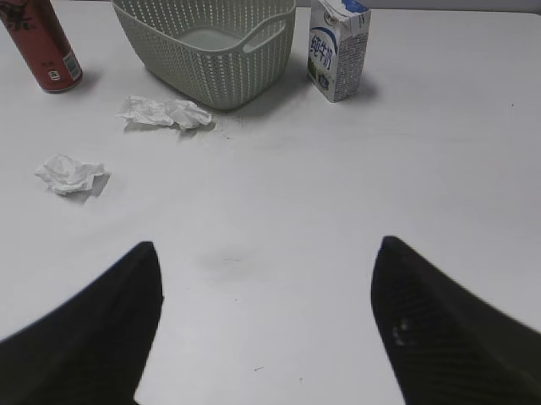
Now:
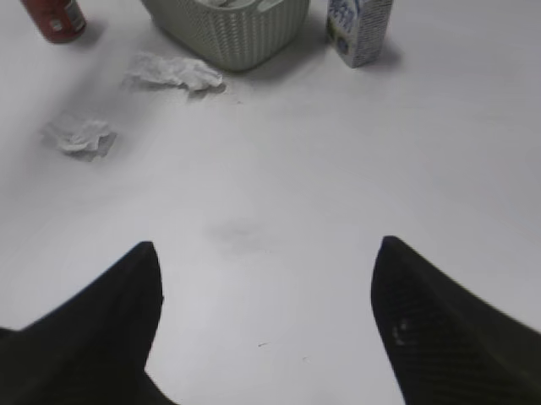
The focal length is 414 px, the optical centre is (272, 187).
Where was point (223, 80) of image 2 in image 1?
[212, 119]
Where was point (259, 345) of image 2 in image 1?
[255, 372]
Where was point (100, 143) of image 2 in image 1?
[94, 182]
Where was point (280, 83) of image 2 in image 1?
[266, 118]
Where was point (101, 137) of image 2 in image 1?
[95, 177]
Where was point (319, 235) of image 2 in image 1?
[309, 259]
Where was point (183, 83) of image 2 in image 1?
[175, 122]
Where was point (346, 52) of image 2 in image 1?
[326, 88]
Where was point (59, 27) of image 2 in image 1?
[57, 77]
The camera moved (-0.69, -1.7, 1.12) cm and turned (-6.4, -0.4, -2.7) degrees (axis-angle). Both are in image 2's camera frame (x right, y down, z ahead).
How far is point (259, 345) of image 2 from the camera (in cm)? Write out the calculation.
In image 1: (255, 372)
Lens distortion: small
Without the rotation = (255, 372) rotated by (6.4, 0.4, 2.7) degrees = (251, 318)
Shift in y = 318 - 345 = -27 px
Pixels from centre = 318 - 187 = 131 px
Depth = (focal length * move down - pixels from centre * move ahead) / shift = (414 * (-1.7) - 131 * 1.12) / (-27) = (-703.8 - 146.72) / (-27) = -850.52 / (-27) = 31.5 cm
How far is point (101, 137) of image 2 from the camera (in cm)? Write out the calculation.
In image 1: (95, 177)
Lens distortion: small
Without the rotation = (95, 177) rotated by (6.4, 0.4, 2.7) degrees = (98, 122)
Shift in y = 122 - 137 = -15 px
Pixels from centre = 122 - 187 = -65 px
Depth = (focal length * move down - pixels from centre * move ahead) / shift = (414 * (-1.7) - (-65) * 1.12) / (-15) = (-703.8 - (-72.8)) / (-15) = -631 / (-15) = 42.1 cm
